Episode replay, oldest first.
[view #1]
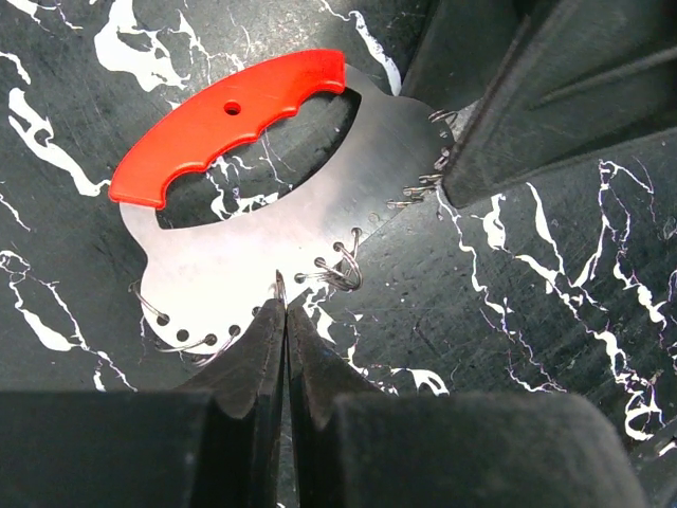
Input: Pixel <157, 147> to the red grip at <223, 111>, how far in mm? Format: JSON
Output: {"result_mm": 30}
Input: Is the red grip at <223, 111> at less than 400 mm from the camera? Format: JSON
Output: {"result": true}
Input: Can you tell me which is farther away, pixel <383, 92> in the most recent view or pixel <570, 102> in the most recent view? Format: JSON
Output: {"result": "pixel <383, 92> in the most recent view"}
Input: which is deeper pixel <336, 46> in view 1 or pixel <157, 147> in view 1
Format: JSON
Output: {"result": "pixel <336, 46> in view 1"}
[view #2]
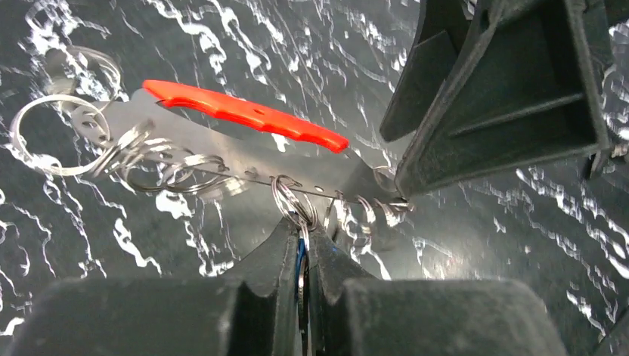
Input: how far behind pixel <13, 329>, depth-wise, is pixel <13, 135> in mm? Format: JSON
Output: {"result_mm": 55}
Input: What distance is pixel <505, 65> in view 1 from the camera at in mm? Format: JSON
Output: {"result_mm": 138}
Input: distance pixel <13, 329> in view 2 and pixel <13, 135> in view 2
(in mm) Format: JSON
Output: {"result_mm": 186}
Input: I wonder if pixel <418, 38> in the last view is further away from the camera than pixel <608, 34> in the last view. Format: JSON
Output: {"result": true}
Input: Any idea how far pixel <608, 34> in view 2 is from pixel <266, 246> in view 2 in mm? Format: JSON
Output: {"result_mm": 161}
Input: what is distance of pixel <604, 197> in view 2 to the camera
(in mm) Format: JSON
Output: {"result_mm": 363}
